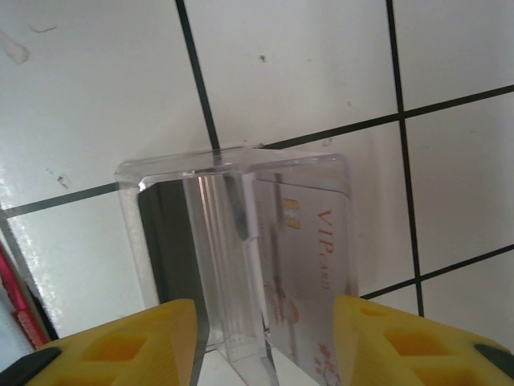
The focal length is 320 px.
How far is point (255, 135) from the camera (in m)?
0.155
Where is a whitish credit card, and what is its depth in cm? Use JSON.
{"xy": [317, 249], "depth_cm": 11.2}
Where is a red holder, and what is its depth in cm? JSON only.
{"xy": [16, 297], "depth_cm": 14.5}
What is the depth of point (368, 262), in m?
0.183
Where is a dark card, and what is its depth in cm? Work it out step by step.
Pixel: (164, 241)
Opposite edges: (156, 288), (200, 279)
Size in the image = √((200 - 156)² + (288 - 279)²) = 45 px
Real size ≈ 2.2 cm
Depth = focal length · real size / size in the image = 320 · 2.2 / 45 = 15.6 cm
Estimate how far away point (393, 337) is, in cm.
6.9
